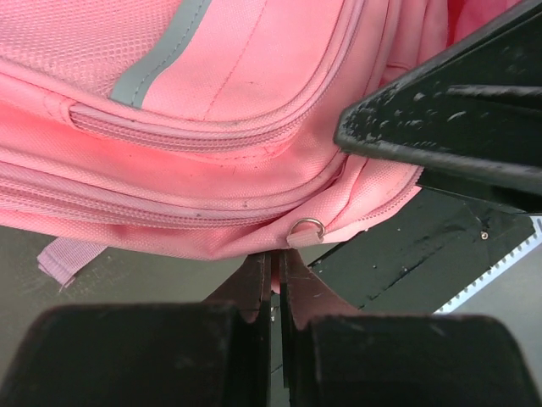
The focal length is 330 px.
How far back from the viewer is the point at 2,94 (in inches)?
3.73

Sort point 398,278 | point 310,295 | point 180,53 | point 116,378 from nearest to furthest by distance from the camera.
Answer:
1. point 116,378
2. point 310,295
3. point 180,53
4. point 398,278

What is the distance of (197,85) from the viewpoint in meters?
0.104

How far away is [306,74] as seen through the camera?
0.386 feet

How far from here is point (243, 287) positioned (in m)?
0.090

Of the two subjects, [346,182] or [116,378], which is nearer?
[116,378]

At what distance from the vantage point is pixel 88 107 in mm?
96

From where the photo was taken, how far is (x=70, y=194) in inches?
3.97

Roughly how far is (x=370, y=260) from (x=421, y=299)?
0.069 metres

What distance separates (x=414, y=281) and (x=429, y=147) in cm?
25.5

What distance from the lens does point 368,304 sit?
312 mm

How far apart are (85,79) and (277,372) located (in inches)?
4.46

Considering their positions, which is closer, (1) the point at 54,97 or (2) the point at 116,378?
(2) the point at 116,378

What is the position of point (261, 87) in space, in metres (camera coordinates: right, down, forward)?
(-0.005, -0.039, 0.111)

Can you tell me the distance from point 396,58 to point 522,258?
312mm

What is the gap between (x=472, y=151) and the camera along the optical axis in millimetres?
93

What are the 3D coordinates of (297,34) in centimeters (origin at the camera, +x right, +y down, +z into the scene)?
(0.8, -6.2, 12.0)
